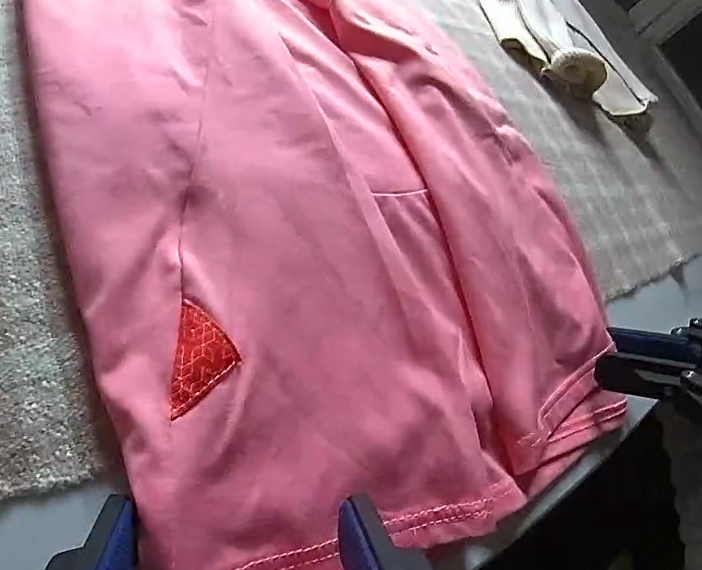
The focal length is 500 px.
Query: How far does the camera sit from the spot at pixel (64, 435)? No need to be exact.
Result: It's about 0.11 m away.
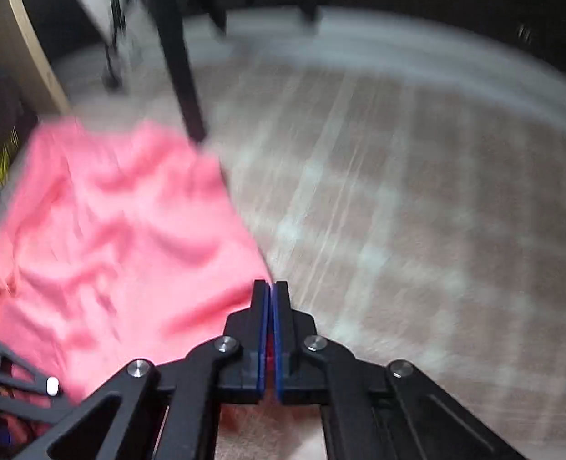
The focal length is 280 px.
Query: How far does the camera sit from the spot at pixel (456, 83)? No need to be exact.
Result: It's about 0.18 m away.
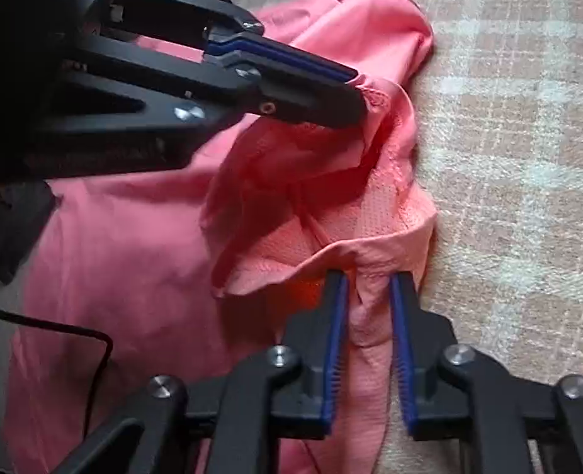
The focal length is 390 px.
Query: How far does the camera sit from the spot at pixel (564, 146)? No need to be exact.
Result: It's about 0.12 m away.
